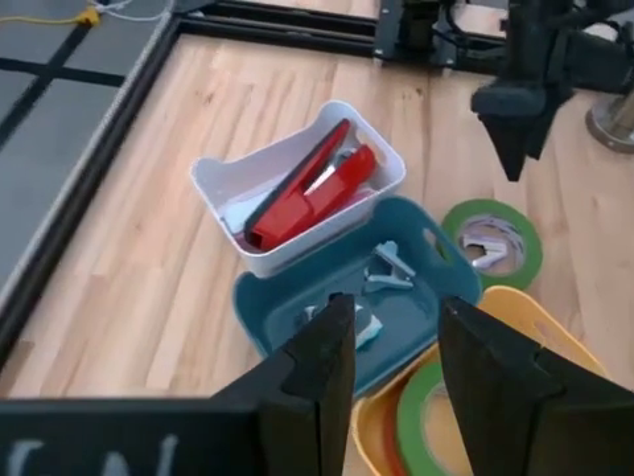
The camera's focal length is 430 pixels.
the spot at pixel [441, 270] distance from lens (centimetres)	42.4
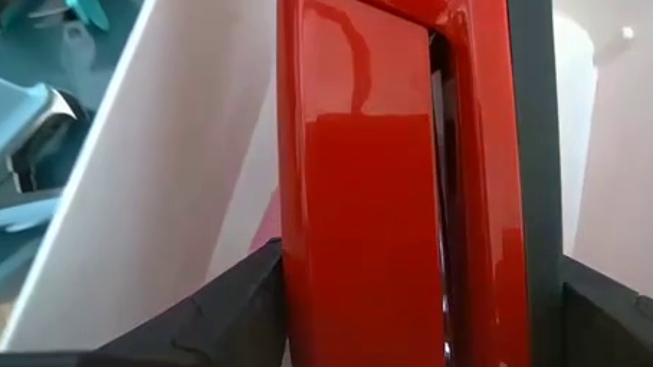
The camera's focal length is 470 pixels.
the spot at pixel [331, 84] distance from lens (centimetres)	7.2
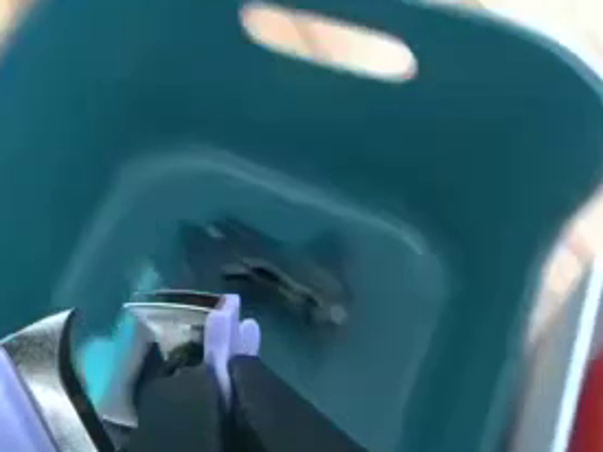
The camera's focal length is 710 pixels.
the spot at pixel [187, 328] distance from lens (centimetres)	11.3
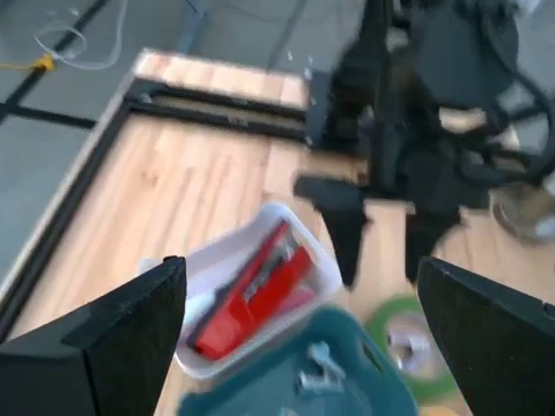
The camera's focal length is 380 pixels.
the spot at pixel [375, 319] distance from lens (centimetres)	45.9
